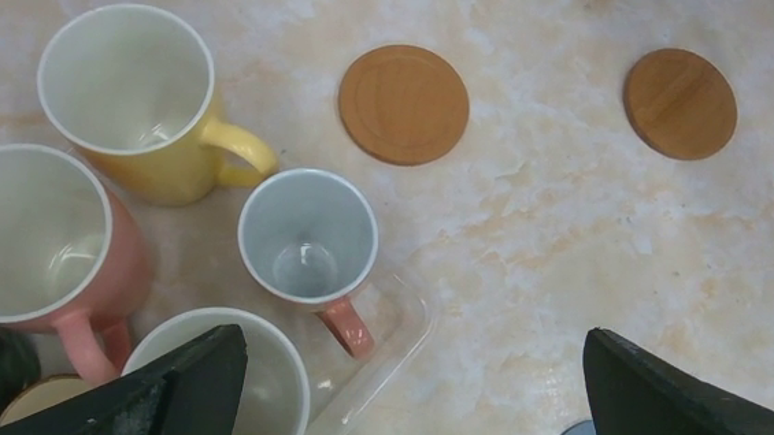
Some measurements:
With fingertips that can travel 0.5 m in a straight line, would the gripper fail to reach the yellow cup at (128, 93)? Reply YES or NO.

NO

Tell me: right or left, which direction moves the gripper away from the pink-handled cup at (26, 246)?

right

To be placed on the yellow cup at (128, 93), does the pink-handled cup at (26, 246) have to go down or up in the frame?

up

